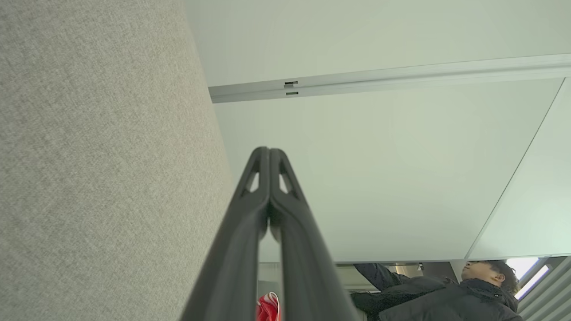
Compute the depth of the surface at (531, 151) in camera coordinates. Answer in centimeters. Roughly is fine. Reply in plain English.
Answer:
From the lens, the surface at (531, 151) is about 93 cm away.
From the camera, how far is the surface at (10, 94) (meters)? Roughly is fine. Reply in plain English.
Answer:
In camera coordinates, the surface at (10, 94) has a depth of 0.12 m.
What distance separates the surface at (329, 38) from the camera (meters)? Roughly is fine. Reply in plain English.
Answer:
The surface at (329, 38) is at a depth of 0.68 m.
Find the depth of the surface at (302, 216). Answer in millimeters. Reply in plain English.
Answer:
Relative to the camera, the surface at (302, 216) sits at a depth of 76 mm.
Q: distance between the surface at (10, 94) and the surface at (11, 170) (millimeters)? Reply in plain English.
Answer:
The surface at (10, 94) and the surface at (11, 170) are 37 mm apart.
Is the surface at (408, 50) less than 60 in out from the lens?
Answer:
Yes.
